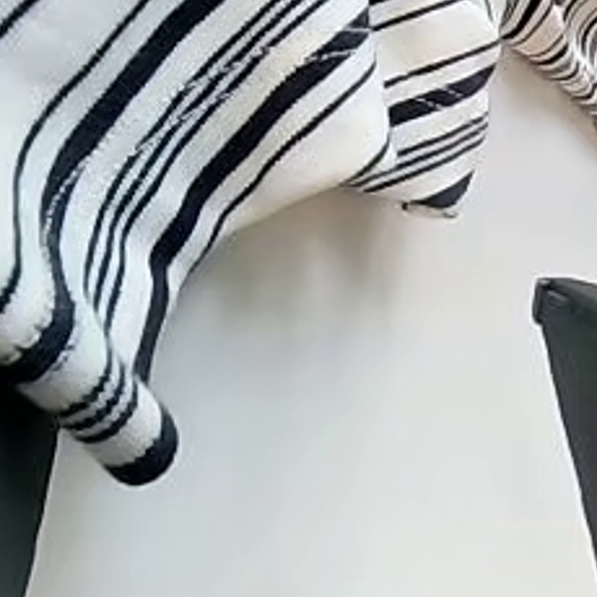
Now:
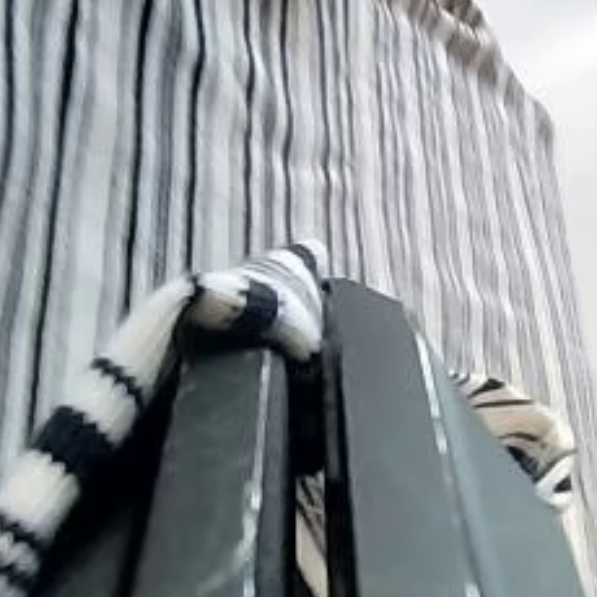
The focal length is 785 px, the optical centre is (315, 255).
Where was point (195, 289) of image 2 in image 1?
moved
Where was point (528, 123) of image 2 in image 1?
out of view
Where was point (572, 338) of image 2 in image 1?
out of view
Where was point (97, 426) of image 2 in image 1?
on the gripper
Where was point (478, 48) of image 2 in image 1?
out of view
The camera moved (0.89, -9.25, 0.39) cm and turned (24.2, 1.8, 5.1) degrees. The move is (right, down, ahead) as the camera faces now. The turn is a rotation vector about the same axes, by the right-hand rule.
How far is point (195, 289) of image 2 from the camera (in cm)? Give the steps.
Same point in image 1: it moved, so can't triangulate
Estimated depth ≈ 8.2 cm
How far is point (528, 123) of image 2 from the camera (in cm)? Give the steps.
Same point in image 1: out of view, so can't triangulate
Estimated depth ≈ 42.4 cm
